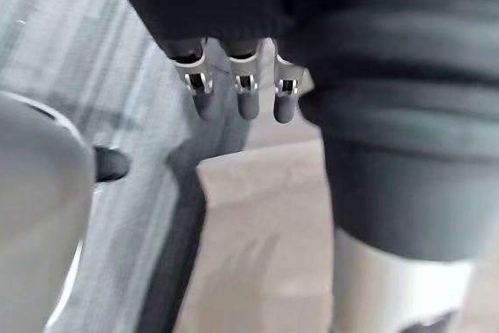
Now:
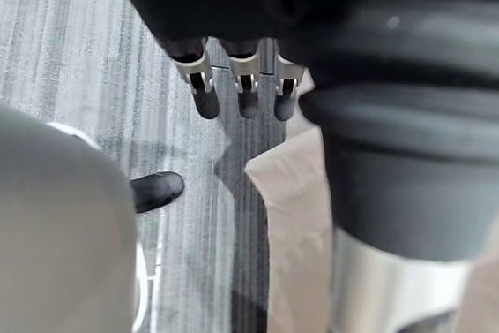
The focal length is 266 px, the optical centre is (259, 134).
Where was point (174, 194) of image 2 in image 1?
[116, 174]
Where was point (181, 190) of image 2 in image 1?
[125, 171]
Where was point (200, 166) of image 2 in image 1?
[152, 152]
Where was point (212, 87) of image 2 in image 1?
on the gripper
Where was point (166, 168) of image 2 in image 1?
[115, 145]
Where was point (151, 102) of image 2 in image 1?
[119, 74]
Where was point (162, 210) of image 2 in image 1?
[98, 187]
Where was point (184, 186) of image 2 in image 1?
[130, 168]
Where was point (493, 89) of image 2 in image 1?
on the gripper
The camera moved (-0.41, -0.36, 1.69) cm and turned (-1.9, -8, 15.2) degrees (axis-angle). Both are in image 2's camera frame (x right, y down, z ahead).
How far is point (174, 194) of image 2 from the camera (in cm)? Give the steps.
Match in image 1: (116, 174)
Lens distortion: small
With the camera's turn undone = (116, 174) rotated by (1.9, 8, -15.2) degrees = (174, 192)
Parallax in y = 192 - 194 = -2 px, too small to triangulate
Depth by eye ≈ 55.8 cm
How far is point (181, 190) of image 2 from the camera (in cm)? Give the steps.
Match in image 1: (125, 171)
Lens distortion: small
With the camera's turn undone = (125, 171) rotated by (1.9, 8, -15.2) degrees = (181, 187)
Parallax in y = 187 - 190 = -3 px, too small to triangulate
Depth by eye ≈ 56.2 cm
